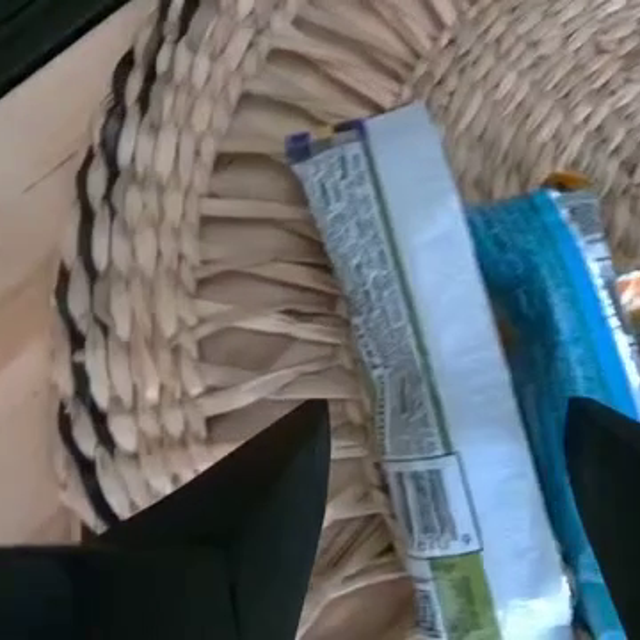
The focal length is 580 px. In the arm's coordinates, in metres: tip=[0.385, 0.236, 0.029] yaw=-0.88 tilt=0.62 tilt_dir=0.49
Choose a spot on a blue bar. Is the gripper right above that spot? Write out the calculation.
Blue bar: at (553, 338)
Spot straight below the gripper: (444, 419)
Error right in the picture ~ 0.025 m
Error up in the picture ~ 0.017 m
Picture right, in the arm's axes = (cos(yaw), sin(yaw)) = (cos(-0.88), sin(-0.88)) = (0.637, -0.771)
Picture up, in the arm's axes = (-sin(yaw), cos(yaw)) = (0.771, 0.637)
Move = error right * picture right + error up * picture up = 0.025 * (0.637, -0.771) + 0.017 * (0.771, 0.637) = (0.029, -0.008) m
New position = tip + move = (0.385, 0.236) + (0.029, -0.008) = (0.414, 0.228) m
Length of the move = sqrt(0.029**2 + (-0.008)**2) = 0.030 m
Lined up (within 0.02 m)? 0.030 >= 0.02, so no
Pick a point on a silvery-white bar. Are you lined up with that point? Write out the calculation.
Silvery-white bar: at (411, 372)
Spot straight below the gripper: (444, 419)
Error right in the picture ~ -0.007 m
Error up in the picture ~ 0.009 m
Picture right, in the arm's axes = (cos(yaw), sin(yaw)) = (cos(-0.88), sin(-0.88)) = (0.637, -0.771)
Picture up, in the arm's axes = (-sin(yaw), cos(yaw)) = (0.771, 0.637)
Move = error right * picture right + error up * picture up = -0.007 * (0.637, -0.771) + 0.009 * (0.771, 0.637) = (0.002, 0.011) m
New position = tip + move = (0.385, 0.236) + (0.002, 0.011) = (0.387, 0.247) m
Length of the move = sqrt(0.002**2 + 0.011**2) = 0.011 m
Lined up (within 0.02 m)? 0.011 < 0.02, so yes
